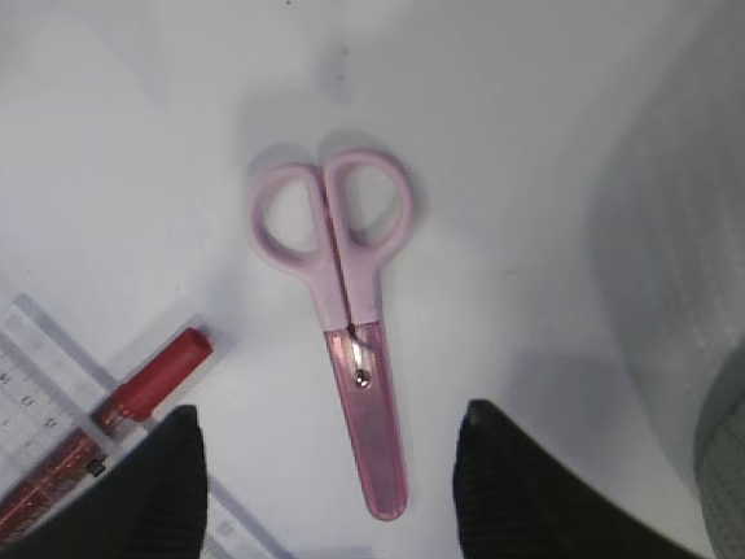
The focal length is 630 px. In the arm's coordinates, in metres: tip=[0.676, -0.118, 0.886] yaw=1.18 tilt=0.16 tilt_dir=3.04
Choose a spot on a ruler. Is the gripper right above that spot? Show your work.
Ruler: at (7, 389)
Going straight down, the gripper lands at: (334, 295)
Gap right in the image ≈ -0.102 m
Gap up in the image ≈ -0.028 m
Image right, in the arm's axes = (cos(yaw), sin(yaw)) = (cos(1.18), sin(1.18)) = (0.381, 0.925)
Image up, in the arm's axes = (-sin(yaw), cos(yaw)) = (-0.925, 0.381)
Move = gap right × image right + gap up × image up = -0.102 × (0.381, 0.925) + (-0.028) × (-0.925, 0.381) = (-0.013, -0.105) m
Goal = tip + move = (0.676, -0.118) + (-0.013, -0.105) = (0.663, -0.223) m
Length of the move = √((-0.013)² + (-0.105)²) = 0.106 m
Lined up (within 0.02 m)? 0.106 ≥ 0.02, so no
